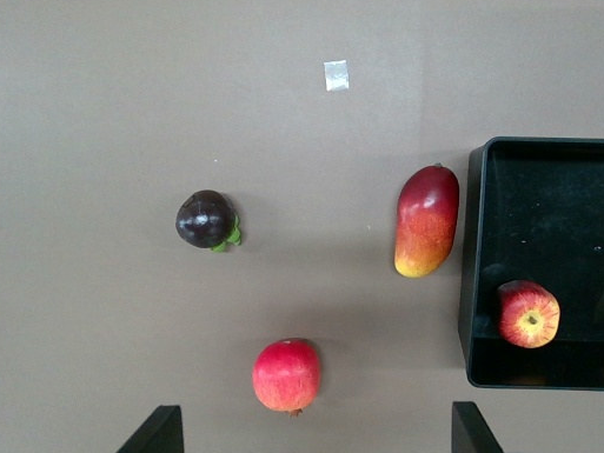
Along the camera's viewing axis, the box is 50 cm out.
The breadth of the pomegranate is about 7 cm.
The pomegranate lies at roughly 49 cm from the camera.
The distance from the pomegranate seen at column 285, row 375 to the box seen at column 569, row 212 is 36 cm.
